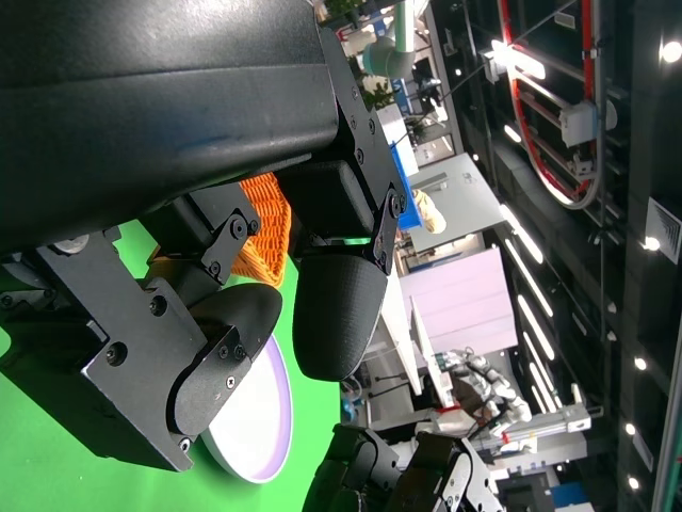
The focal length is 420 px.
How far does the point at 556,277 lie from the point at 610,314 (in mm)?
850

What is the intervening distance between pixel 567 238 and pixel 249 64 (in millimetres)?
4915

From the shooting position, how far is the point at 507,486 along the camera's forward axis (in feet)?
8.676

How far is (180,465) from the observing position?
9.0cm

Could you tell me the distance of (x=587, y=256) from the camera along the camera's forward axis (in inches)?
170.11

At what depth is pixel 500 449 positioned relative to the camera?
8.057 ft

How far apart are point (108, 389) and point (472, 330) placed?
4.696m

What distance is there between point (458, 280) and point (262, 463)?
4.055 metres

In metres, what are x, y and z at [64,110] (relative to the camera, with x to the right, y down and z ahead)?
(-0.032, -0.017, 0.047)

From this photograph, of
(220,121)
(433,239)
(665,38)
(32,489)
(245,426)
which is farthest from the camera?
(665,38)

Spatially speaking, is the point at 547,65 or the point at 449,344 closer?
the point at 547,65

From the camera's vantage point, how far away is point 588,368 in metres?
5.088

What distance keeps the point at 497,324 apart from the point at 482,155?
202.3 cm

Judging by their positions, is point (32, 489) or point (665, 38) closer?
point (32, 489)

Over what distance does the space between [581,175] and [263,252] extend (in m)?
4.113

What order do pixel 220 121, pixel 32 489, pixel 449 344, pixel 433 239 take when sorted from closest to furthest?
pixel 220 121 < pixel 32 489 < pixel 433 239 < pixel 449 344

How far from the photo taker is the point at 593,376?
510.0 cm

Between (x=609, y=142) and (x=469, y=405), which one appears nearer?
(x=469, y=405)

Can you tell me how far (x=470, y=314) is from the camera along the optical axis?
444.1 centimetres

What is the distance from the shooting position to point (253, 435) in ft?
1.512

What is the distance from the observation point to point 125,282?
0.258 feet

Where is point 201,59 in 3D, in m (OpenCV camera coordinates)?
(-0.021, -0.028, 0.059)

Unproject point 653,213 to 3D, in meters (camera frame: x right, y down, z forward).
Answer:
(2.287, -0.324, 3.103)
